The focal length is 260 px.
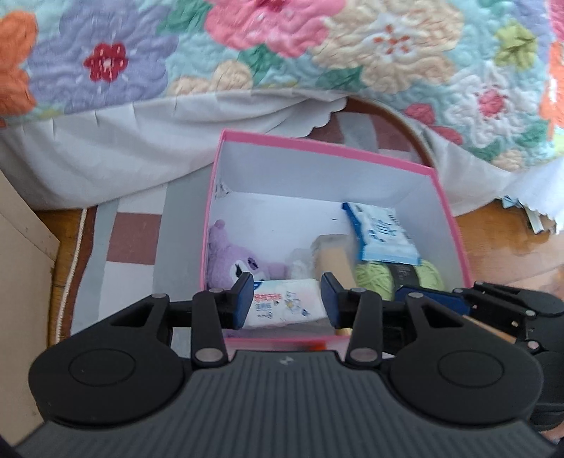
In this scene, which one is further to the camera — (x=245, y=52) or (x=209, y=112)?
(x=209, y=112)

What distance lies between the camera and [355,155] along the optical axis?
30.5cm

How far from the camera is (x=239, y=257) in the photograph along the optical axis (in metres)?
0.262

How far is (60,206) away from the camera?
26.3cm

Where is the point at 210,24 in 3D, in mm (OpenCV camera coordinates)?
(-83, -217, 229)

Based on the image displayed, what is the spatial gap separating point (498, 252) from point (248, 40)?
651 mm

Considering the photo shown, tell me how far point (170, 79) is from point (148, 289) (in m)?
0.243

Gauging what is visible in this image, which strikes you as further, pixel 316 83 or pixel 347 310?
pixel 316 83

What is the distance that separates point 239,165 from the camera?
1.022 ft

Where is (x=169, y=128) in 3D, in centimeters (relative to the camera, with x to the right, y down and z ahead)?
(-14.2, -11.0, 28.9)

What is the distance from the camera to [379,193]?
37.6cm

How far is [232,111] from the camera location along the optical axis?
320 mm

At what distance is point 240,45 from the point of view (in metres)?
0.257

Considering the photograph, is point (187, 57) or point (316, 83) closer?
point (187, 57)

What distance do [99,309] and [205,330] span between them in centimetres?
26.2

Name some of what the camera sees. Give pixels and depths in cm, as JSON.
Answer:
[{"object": "purple plush toy", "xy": [226, 261], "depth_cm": 25.0}, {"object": "floral quilt", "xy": [282, 53], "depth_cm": 26.3}, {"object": "pink box", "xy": [317, 144], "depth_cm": 28.8}, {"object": "checkered rug", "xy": [130, 240], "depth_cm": 28.9}]

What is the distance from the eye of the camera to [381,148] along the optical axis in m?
0.400

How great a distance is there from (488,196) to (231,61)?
0.473 m
